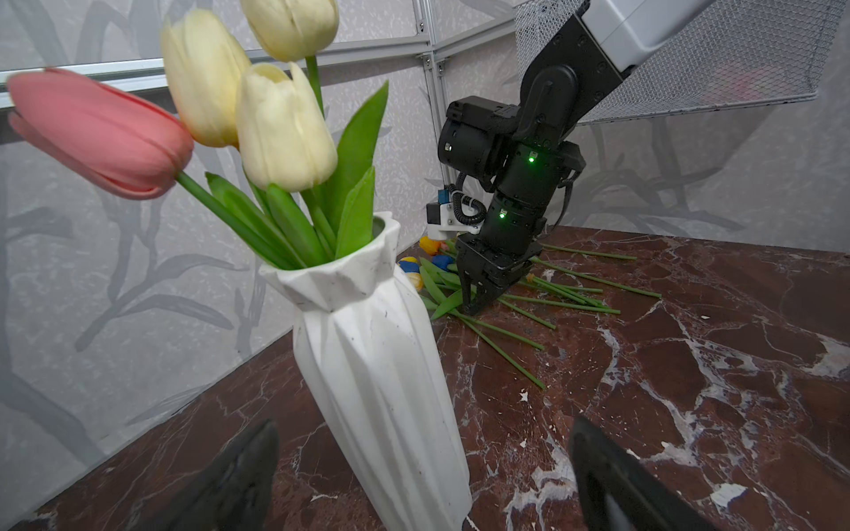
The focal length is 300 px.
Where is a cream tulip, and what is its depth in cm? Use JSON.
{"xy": [287, 148], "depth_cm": 11.0}
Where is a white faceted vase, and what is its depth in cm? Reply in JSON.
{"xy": [364, 345], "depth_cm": 14.4}
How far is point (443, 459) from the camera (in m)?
0.200
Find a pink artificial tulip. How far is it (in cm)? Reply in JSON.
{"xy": [104, 131], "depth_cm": 9.9}
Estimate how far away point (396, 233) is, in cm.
15.2
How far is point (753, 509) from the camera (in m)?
0.214
